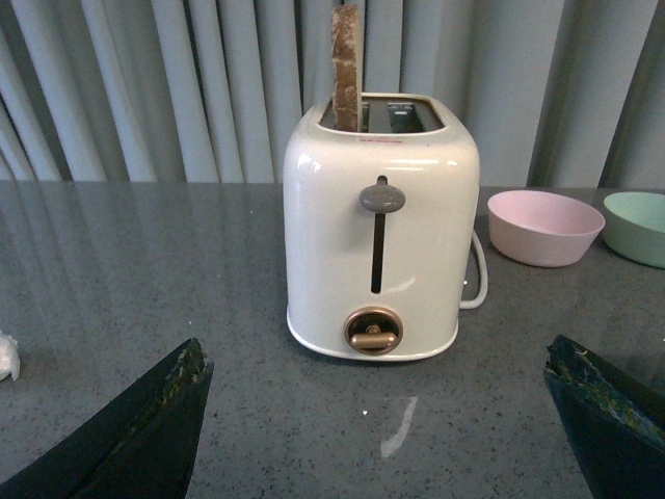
range offset pixel 599,149 behind the toaster at 382,240 (centimeters) = 35.8
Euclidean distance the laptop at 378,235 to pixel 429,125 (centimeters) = can't see any laptop
